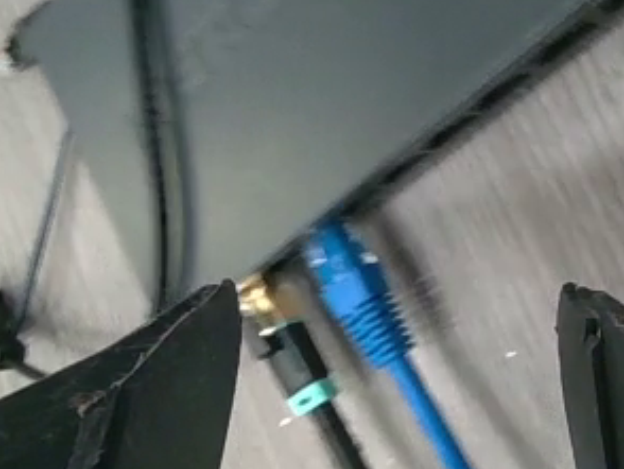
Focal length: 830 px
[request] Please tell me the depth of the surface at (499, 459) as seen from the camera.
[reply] 189 mm
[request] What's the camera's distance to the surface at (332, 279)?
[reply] 190 mm
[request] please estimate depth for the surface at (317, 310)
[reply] 219 mm
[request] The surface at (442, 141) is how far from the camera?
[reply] 180 mm
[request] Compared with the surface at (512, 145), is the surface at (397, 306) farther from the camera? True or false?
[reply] true
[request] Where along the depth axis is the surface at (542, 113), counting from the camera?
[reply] 168 mm
